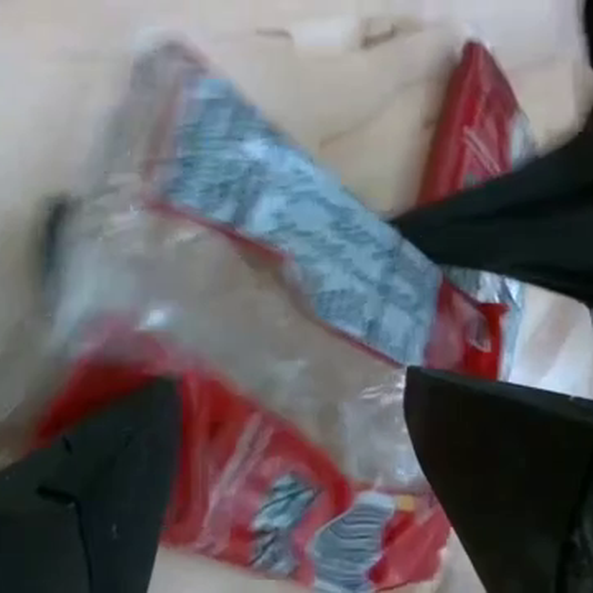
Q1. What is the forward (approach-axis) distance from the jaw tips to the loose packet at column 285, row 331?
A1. 3.0 cm

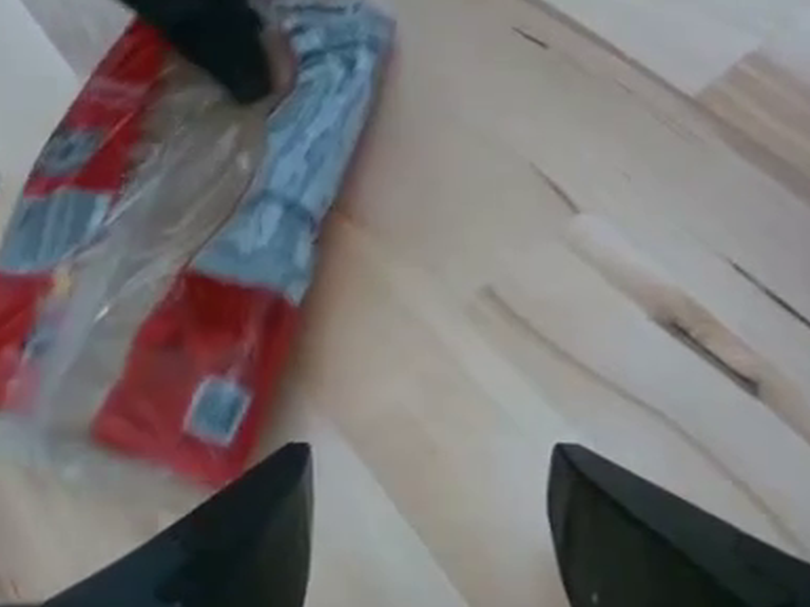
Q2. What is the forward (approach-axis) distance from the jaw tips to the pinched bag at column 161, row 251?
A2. 8.6 cm

